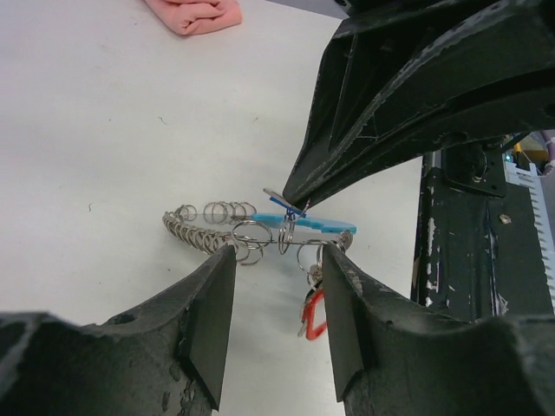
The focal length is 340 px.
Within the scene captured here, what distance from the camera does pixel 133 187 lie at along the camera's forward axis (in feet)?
1.102

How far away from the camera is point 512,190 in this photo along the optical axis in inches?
14.99

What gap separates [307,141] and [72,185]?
0.275 meters

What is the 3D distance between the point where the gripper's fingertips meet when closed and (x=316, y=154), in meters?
0.047

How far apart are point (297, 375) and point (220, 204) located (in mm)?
169

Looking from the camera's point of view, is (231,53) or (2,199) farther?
(231,53)

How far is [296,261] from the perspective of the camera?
0.306 meters

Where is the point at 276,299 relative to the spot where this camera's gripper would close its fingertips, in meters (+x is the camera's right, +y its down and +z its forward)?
(-0.003, 0.058, 0.134)

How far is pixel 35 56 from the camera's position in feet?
1.457

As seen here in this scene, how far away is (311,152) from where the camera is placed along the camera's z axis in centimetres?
16.0

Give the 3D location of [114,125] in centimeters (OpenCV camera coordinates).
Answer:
(-19.2, -9.4, 38.5)

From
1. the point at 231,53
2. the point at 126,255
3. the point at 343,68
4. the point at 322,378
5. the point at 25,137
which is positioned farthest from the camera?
the point at 231,53

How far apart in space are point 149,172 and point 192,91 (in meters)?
0.143

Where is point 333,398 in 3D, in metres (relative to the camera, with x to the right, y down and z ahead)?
(0.037, 0.139, 0.244)

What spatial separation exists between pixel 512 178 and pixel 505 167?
18mm

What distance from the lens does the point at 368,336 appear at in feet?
0.231

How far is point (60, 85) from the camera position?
415 millimetres

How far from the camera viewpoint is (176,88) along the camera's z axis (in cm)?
43.4

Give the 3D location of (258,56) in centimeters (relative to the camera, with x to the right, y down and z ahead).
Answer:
(-3.5, -22.2, 49.7)

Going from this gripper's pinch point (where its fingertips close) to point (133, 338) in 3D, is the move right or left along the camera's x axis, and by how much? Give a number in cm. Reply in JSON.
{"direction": "left", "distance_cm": 1.9}

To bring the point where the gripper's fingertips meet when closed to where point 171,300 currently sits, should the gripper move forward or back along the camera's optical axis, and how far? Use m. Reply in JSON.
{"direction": "back", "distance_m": 0.063}

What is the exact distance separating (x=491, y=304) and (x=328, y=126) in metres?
0.247

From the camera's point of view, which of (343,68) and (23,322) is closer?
(23,322)

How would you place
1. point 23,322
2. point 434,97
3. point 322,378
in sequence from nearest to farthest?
point 23,322 → point 434,97 → point 322,378

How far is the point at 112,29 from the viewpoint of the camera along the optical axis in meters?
0.500

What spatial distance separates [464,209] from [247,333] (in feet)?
0.852

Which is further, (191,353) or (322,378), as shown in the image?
(322,378)
